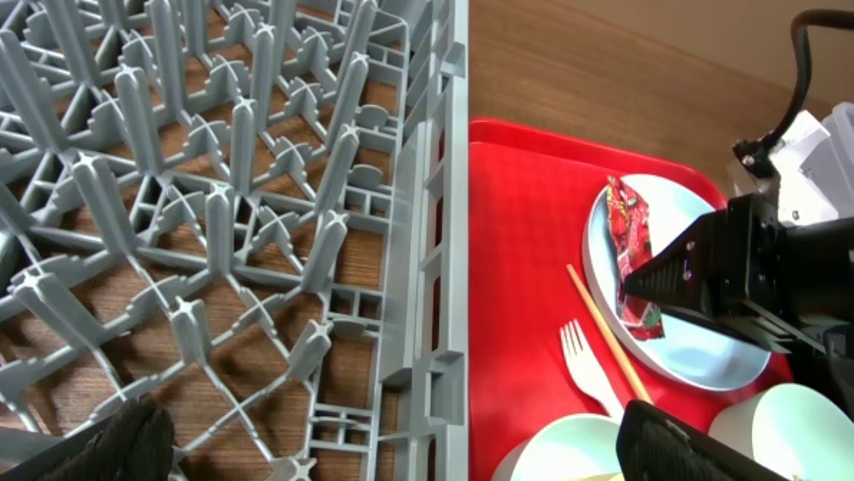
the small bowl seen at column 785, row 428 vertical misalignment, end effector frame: 0.185 metres down
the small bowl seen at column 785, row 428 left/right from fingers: 0.284 metres right
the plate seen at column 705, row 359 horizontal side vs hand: right
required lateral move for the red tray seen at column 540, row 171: right
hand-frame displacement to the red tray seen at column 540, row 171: 0.122 metres right, 0.034 metres down, 0.316 metres forward
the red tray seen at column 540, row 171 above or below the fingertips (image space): above
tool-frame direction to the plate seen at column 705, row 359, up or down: down
